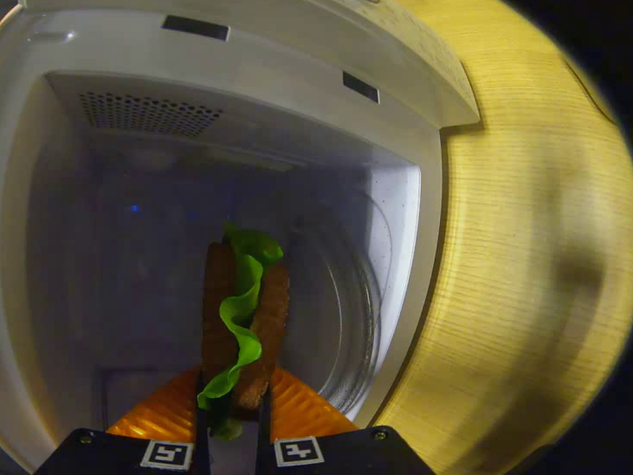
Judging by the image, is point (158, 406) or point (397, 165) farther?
point (397, 165)

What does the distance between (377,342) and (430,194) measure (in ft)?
0.334

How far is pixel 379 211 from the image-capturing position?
0.162 meters

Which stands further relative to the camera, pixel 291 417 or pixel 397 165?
pixel 397 165

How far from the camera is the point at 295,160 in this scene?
0.545 feet

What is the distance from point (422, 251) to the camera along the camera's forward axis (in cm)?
15.2

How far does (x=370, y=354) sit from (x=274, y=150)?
5.77 inches

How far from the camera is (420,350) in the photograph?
0.175 m

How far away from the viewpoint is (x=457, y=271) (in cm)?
16.5

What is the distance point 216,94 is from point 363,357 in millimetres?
173

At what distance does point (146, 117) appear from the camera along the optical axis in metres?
0.091

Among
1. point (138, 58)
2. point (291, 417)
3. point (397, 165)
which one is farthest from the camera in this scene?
point (397, 165)

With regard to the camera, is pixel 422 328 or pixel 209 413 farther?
pixel 422 328

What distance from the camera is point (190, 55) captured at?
2.51 inches

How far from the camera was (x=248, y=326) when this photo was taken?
3.96 inches

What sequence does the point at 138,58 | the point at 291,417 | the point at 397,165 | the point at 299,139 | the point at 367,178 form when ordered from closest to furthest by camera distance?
the point at 138,58, the point at 291,417, the point at 299,139, the point at 397,165, the point at 367,178

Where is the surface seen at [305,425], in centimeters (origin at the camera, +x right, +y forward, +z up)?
(0.2, 7.5, -7.1)

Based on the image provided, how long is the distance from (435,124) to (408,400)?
0.701 feet

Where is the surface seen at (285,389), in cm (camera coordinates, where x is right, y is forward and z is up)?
(-0.9, 10.0, -7.2)

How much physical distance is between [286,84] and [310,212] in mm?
121

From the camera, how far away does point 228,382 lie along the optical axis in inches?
3.41

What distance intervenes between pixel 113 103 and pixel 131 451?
0.134m

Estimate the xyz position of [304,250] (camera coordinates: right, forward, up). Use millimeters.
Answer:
(-9, 204, -10)
